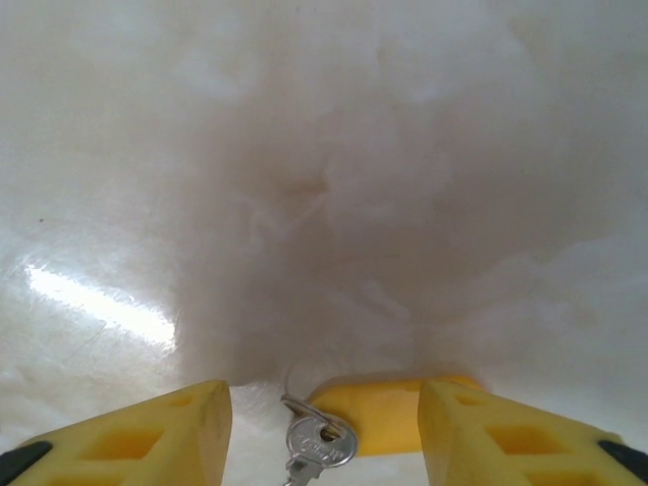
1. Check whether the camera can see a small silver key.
Yes.
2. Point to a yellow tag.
(379, 415)
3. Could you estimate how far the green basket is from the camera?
I can't tell, because I don't see any green basket.
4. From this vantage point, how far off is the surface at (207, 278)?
9.2 cm from the camera.
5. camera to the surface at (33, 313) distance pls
About 9.4 cm from the camera.
